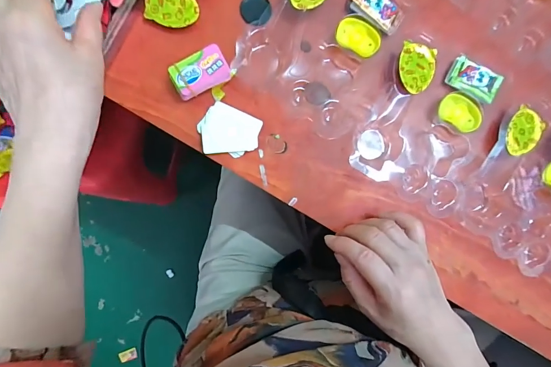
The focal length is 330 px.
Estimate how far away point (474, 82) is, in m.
0.35
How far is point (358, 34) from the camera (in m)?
0.34
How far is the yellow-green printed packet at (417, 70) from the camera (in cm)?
34.0
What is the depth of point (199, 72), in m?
0.32
